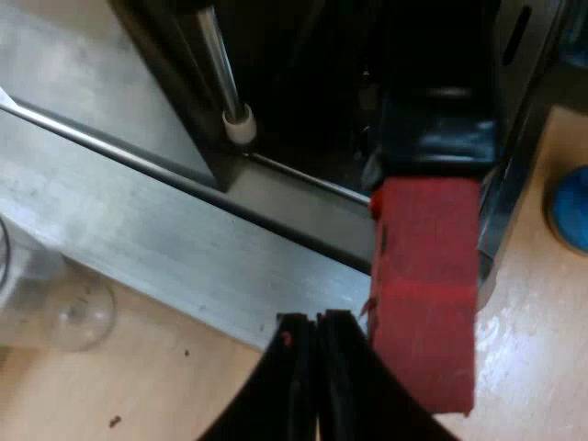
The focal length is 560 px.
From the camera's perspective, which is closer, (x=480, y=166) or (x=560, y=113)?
(x=480, y=166)

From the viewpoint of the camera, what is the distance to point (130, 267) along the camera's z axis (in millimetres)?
257

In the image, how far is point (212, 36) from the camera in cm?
17.3

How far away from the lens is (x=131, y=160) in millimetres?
271

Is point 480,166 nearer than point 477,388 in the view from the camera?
Yes

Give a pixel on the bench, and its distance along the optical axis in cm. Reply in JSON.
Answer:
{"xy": [156, 395], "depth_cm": 29.1}

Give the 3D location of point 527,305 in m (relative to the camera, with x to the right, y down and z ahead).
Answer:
(0.119, 0.037, 0.296)

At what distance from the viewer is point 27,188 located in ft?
0.88

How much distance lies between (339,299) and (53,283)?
0.12 meters

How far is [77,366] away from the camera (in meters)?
0.30

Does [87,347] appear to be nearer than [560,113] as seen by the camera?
Yes

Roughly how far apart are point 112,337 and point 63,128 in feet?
0.37

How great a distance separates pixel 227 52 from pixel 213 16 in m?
0.02

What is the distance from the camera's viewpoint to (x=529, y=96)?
0.27 metres

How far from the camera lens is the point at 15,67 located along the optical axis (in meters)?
0.28

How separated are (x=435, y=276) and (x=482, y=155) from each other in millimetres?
60

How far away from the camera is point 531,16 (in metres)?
0.28

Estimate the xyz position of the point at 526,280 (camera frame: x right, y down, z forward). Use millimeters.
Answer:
(120, 24, 299)
